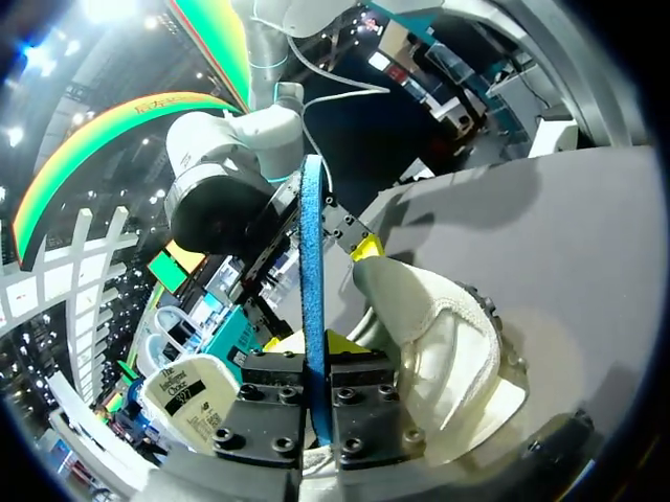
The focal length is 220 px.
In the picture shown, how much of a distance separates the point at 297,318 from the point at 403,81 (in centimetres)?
415.8

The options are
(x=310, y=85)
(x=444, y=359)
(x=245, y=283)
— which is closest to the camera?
(x=444, y=359)

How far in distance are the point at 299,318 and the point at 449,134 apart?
3374 mm

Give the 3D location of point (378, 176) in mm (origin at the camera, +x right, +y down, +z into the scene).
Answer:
(565, -786, 2261)

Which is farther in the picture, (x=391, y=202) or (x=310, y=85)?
(x=310, y=85)

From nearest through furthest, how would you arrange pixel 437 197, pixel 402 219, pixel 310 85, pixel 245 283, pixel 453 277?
pixel 245 283 → pixel 453 277 → pixel 437 197 → pixel 402 219 → pixel 310 85

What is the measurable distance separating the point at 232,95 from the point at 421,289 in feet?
19.792

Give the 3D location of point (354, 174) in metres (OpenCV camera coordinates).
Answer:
(0.297, -0.787, 2.230)

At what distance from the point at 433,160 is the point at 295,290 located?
2651 mm

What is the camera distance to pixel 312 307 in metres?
0.085

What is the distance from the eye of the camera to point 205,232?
0.145 m

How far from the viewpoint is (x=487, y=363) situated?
6.7 centimetres

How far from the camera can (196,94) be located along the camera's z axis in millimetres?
3641

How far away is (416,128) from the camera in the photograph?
2.139 metres

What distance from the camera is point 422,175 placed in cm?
274.1

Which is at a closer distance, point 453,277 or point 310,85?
point 453,277

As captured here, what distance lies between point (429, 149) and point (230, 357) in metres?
3.075

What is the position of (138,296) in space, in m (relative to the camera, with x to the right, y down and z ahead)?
(-5.897, 1.500, 5.014)

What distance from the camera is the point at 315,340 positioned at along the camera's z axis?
0.084 meters

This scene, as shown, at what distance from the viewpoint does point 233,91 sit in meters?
4.102

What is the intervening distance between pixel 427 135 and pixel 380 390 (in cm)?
281.6

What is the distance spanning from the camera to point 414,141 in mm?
2190

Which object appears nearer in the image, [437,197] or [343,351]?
[343,351]
